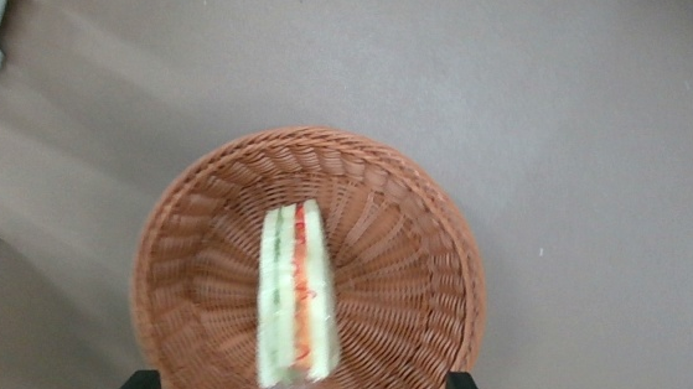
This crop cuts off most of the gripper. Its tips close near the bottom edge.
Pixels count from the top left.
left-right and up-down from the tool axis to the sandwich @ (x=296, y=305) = left 0.8 inches; down 1.5 inches
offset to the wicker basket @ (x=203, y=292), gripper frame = left 4.5 inches; down 2.2 inches; forward 10.8 inches
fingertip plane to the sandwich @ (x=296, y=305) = 7.2 inches
